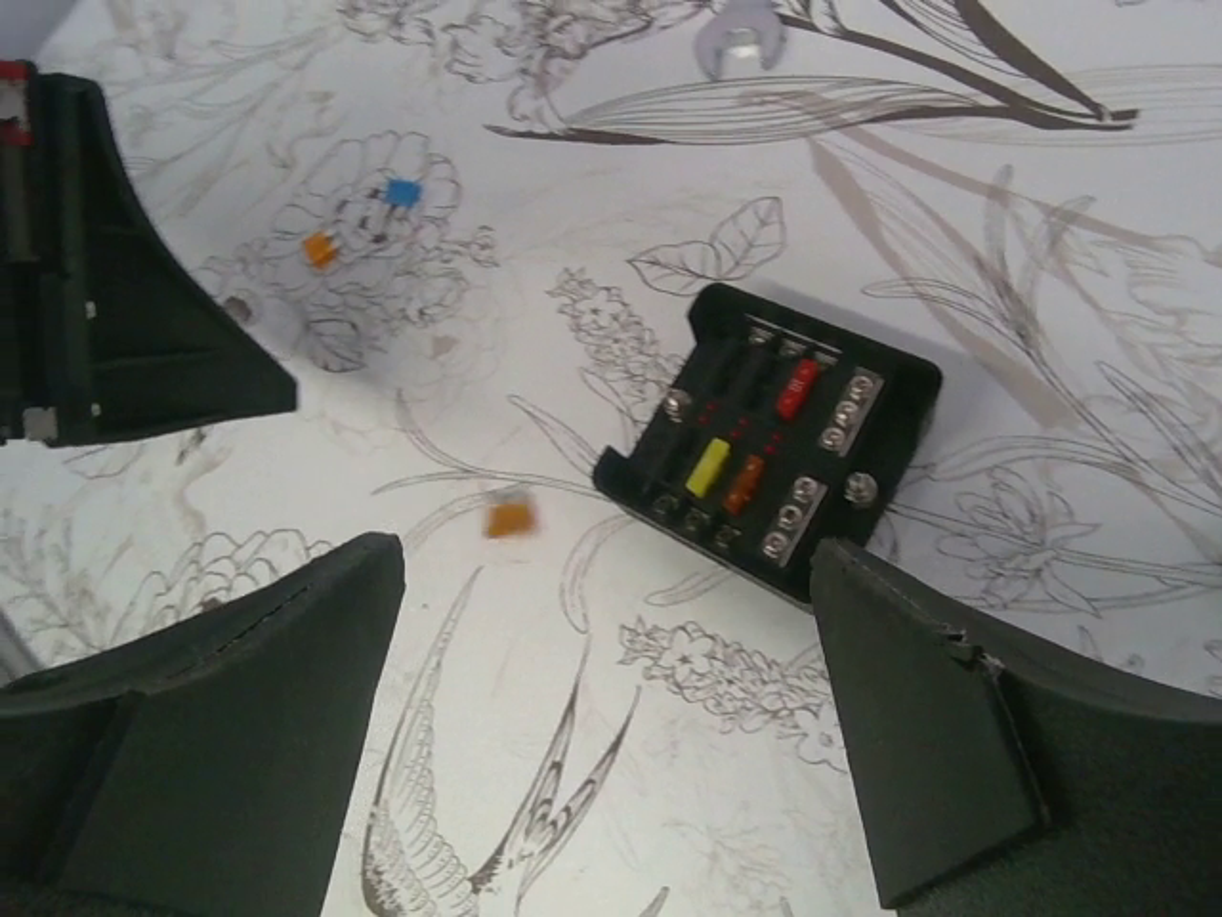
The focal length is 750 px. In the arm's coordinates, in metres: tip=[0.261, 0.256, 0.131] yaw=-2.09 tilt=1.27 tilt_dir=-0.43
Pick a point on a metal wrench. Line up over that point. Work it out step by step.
Metal wrench: pixel (718, 29)
Spot straight below the gripper: (705, 641)
Gap right in the image ≈ 0.023 m
Gap up in the image ≈ 0.274 m
Image right, in the arm's axes = (cos(yaw), sin(yaw)) = (cos(-2.09), sin(-2.09)) = (-0.496, -0.868)
Image up, in the arm's axes = (-sin(yaw), cos(yaw)) = (0.868, -0.496)
Move = gap right × image right + gap up × image up = 0.023 × (-0.496, -0.868) + 0.274 × (0.868, -0.496) = (0.226, -0.156) m
Goal = tip + move = (0.261, 0.256) + (0.226, -0.156) = (0.487, 0.100) m
Distance to move = √(0.226² + (-0.156)²) = 0.275 m
Lined up to begin with (within 0.02 m)? 0.275 ≥ 0.02, so no
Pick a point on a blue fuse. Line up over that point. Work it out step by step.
Blue fuse: pixel (401, 191)
Spot straight below the gripper: (705, 641)
Gap right in the image ≈ -0.141 m
Gap up in the image ≈ 0.226 m
Image right, in the arm's axes = (cos(yaw), sin(yaw)) = (cos(-2.09), sin(-2.09)) = (-0.496, -0.868)
Image up, in the arm's axes = (-sin(yaw), cos(yaw)) = (0.868, -0.496)
Move = gap right × image right + gap up × image up = -0.141 × (-0.496, -0.868) + 0.226 × (0.868, -0.496) = (0.266, 0.010) m
Goal = tip + move = (0.261, 0.256) + (0.266, 0.010) = (0.527, 0.266) m
Distance to move = √(0.266² + 0.010²) = 0.266 m
Lined up to begin with (within 0.02 m)? 0.266 ≥ 0.02, so no
